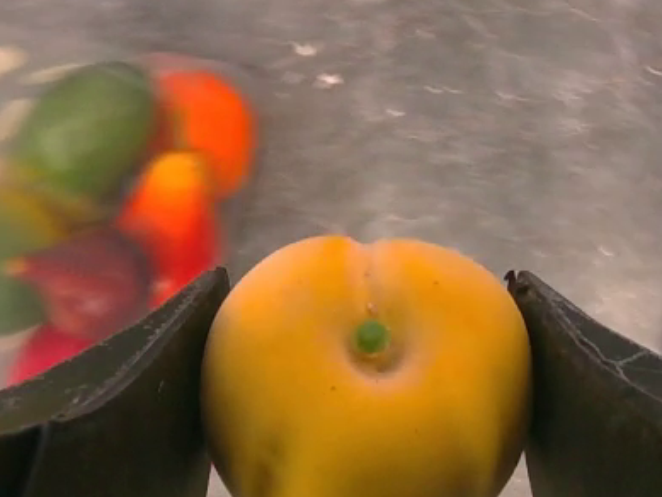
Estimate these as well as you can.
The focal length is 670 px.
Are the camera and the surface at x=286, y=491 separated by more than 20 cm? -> No
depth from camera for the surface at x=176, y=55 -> Estimated at 43.0 cm.
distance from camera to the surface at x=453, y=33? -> Depth: 37.1 cm.
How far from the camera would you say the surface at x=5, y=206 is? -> I'd estimate 32.7 cm.
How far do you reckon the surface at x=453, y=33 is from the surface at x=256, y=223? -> That's roughly 16.6 cm.
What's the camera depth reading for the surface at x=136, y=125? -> Close to 33.8 cm.
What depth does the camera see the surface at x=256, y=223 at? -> I'd say 41.9 cm.
